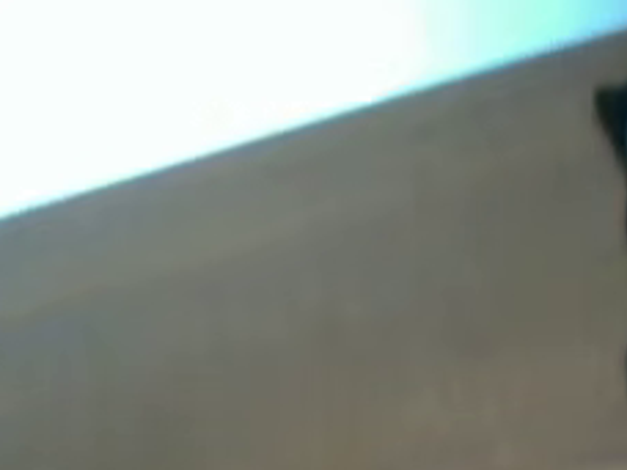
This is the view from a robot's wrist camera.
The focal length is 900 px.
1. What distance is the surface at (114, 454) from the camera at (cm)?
It's about 54.8 cm away.
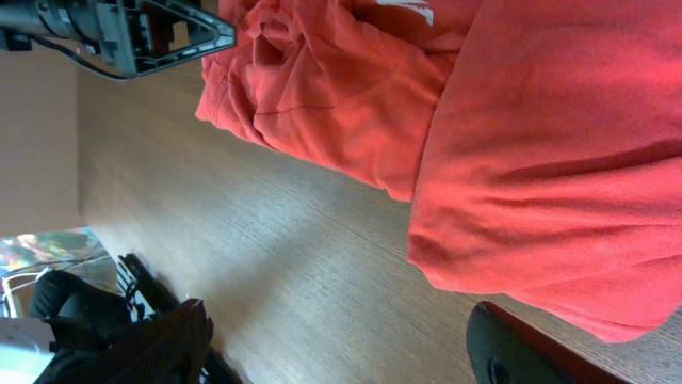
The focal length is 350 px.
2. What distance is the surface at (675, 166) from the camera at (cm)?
It's about 12.5 cm away.
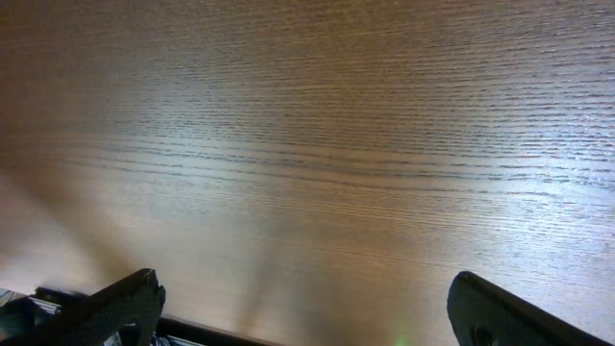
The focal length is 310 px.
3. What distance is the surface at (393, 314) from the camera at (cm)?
It's about 28.9 cm away.
